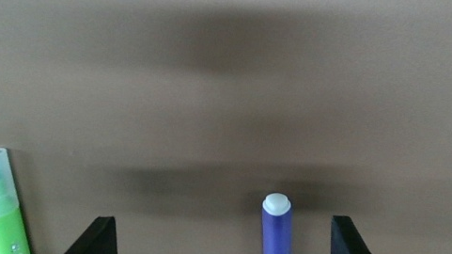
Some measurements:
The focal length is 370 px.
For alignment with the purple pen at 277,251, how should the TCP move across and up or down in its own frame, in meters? right by 0.027m, then down by 0.032m
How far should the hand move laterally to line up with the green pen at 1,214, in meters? left by 0.125m
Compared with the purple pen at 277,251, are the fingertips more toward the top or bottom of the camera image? top
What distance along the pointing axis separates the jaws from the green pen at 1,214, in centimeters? 3.3cm
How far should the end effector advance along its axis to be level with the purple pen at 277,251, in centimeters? 3.4cm
